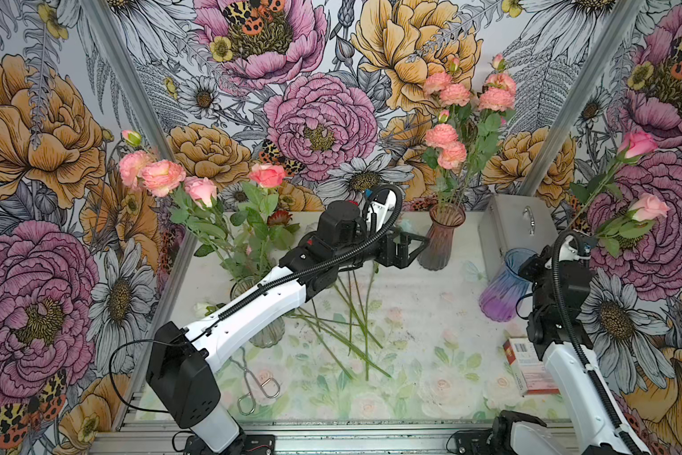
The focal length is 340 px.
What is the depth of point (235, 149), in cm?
107.3
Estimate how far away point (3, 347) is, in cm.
56.6
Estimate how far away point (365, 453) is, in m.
0.768
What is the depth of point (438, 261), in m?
1.052
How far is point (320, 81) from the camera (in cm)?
91.7
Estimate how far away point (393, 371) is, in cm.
87.5
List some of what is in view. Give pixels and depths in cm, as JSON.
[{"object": "pink rose stem bunch", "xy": [193, 199], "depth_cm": 66.6}, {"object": "clear glass vase", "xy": [271, 336], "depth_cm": 90.2}, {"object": "metal scissors", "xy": [246, 405], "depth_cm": 82.5}, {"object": "dark pink glass vase", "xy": [444, 217], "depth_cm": 98.2}, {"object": "grey metal box", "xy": [503, 225], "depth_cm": 99.5}]
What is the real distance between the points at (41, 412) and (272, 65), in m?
0.907
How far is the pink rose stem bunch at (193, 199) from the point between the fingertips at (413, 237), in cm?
45.0
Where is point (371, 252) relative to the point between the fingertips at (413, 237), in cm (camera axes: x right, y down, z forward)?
-9.5, 3.0, -7.2
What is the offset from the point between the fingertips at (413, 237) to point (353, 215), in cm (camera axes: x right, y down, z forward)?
-13.1, -3.4, -14.7
